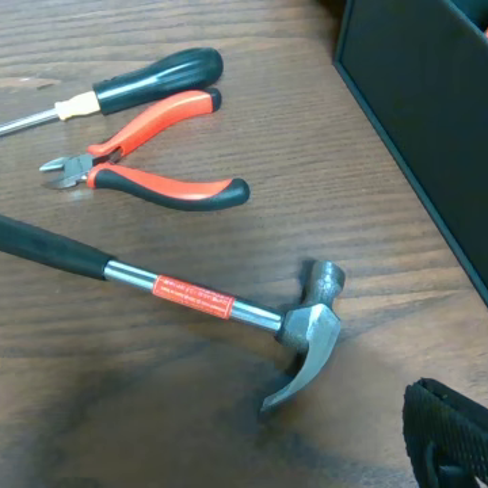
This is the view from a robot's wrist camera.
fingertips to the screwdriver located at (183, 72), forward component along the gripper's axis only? about 0.198 m
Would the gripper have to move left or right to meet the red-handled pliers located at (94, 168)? left
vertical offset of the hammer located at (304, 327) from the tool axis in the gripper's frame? down by 0.033 m
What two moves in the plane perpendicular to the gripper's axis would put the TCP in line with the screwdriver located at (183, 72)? left by 0.005 m; up by 0.050 m
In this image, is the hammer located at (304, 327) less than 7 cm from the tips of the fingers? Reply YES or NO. NO
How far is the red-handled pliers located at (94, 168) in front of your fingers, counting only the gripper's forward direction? about 0.149 m
